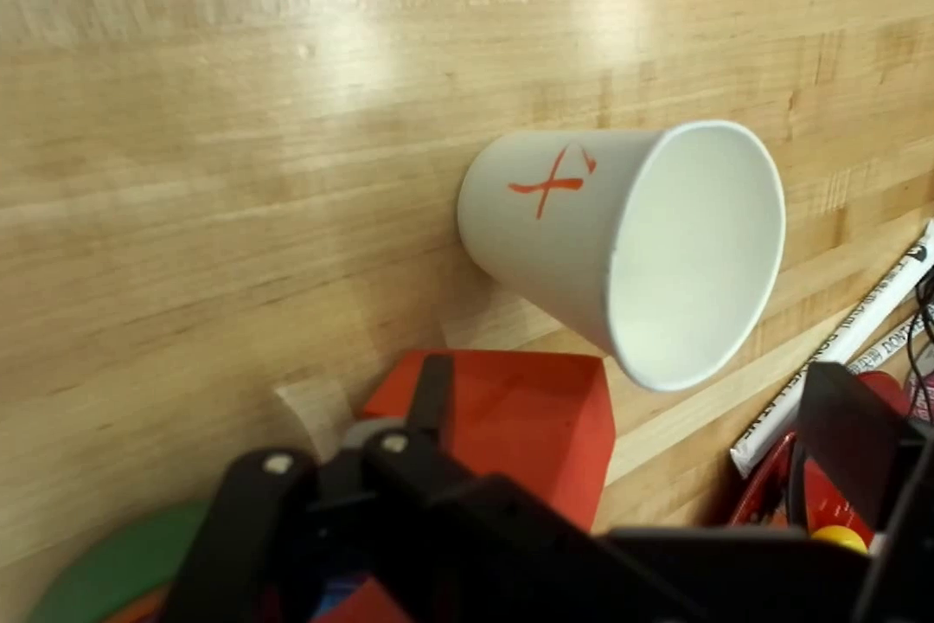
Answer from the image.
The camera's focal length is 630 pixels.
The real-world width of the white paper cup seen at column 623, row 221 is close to 6.9 cm.
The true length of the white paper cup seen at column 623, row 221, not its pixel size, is 10.0 cm.
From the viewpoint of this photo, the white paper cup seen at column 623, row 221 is 15.5 cm away.
